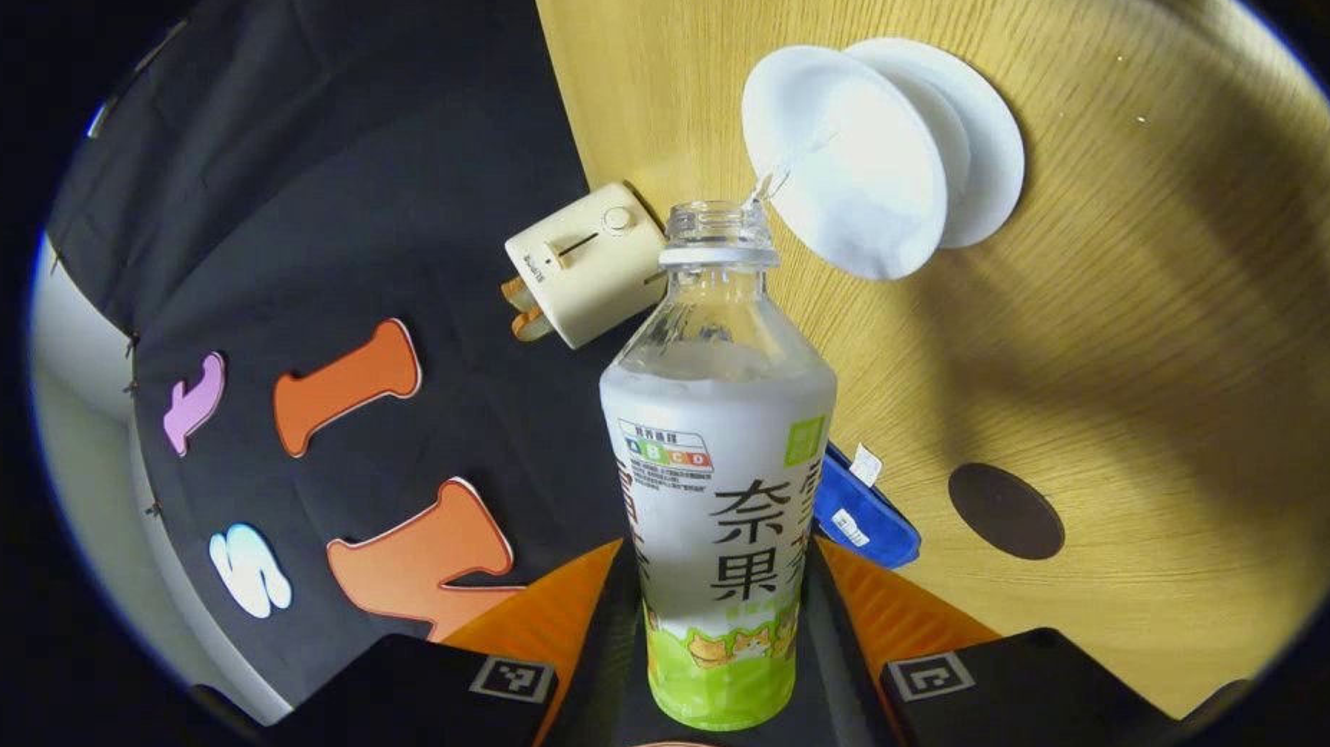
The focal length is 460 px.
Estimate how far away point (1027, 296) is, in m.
0.186
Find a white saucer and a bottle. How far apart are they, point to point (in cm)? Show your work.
White saucer: at (984, 195), depth ≈ 15.6 cm
Bottle: at (718, 382), depth ≈ 9.2 cm
Difference in the image plane ≈ 13.9 cm
Depth difference = 15.6 − 9.2 = 6.4 cm
Straight-line distance = √(difference in the image plane² + depth difference²) = √(13.9² + 6.4²) = 15.3 cm
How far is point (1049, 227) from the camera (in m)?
0.152
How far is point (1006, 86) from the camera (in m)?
0.121
